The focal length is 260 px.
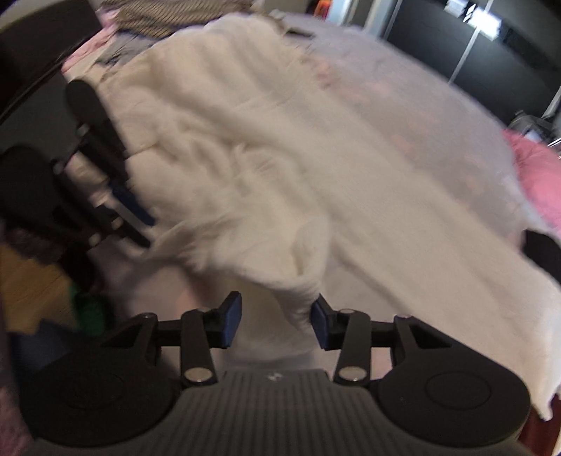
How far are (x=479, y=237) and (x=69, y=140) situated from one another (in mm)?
495

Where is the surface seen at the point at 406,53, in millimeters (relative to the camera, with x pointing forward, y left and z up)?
(1797, -1216, 1718)

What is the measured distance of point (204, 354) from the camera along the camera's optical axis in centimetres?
6.5

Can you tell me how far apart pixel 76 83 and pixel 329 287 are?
289 millimetres

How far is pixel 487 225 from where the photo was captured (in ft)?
1.269

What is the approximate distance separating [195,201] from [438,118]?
0.770 metres

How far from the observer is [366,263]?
0.269m

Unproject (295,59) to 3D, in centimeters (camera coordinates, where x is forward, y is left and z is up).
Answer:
(37.1, -3.1, 29.9)

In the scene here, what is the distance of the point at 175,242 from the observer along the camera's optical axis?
0.221 m

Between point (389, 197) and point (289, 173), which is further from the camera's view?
point (389, 197)

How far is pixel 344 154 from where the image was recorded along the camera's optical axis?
37.8cm

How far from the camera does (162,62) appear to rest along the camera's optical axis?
0.977 ft

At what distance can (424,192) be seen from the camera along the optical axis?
14.77 inches

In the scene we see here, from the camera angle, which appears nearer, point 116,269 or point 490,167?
point 116,269

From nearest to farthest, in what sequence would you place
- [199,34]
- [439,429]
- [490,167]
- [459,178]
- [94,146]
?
[439,429]
[94,146]
[199,34]
[459,178]
[490,167]

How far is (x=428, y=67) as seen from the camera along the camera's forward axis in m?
1.740

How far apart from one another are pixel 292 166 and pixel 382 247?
13.4 cm
